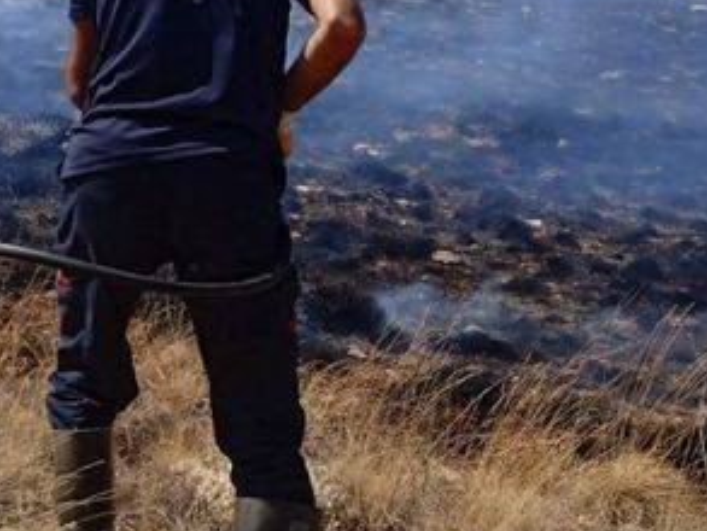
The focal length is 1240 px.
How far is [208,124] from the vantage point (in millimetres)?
2592

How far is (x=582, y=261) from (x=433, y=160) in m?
3.81

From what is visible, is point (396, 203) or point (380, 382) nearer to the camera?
point (380, 382)

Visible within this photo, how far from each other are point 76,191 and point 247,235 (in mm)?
407

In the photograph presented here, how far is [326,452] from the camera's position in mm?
4524

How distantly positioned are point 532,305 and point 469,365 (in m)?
1.93

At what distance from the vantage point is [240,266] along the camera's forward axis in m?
2.64

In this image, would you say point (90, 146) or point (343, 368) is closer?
point (90, 146)

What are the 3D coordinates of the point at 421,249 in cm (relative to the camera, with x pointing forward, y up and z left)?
(1011, 13, -54)

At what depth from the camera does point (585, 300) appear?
380 inches

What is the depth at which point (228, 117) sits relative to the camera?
258 centimetres

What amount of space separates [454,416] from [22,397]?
2.44 meters

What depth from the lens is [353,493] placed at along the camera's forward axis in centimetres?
405

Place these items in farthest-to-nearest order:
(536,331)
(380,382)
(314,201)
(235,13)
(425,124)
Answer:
(425,124) > (314,201) > (536,331) > (380,382) > (235,13)

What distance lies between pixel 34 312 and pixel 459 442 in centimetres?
217

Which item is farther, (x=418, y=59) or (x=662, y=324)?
(x=418, y=59)

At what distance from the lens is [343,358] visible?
24.2 ft

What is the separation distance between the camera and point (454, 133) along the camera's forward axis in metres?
16.2

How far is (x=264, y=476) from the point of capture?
2643 mm

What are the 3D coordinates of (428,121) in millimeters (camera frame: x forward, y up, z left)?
(16772, 1942, -1008)

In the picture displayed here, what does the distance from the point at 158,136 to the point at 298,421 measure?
2.22 feet

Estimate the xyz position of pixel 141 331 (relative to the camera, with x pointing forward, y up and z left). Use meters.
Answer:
(6.11, -0.33, 1.05)

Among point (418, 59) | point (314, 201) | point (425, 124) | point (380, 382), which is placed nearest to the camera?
point (380, 382)
